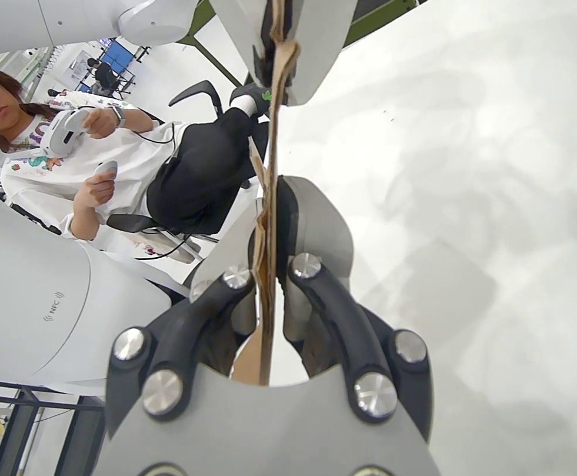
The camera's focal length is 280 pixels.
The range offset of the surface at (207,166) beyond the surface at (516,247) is 36.7 cm.
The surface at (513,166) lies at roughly 24.8 cm from the camera.
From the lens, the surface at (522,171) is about 24.2 cm away.
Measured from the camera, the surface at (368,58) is 42.0 cm away.
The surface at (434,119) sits 31.4 cm from the camera.
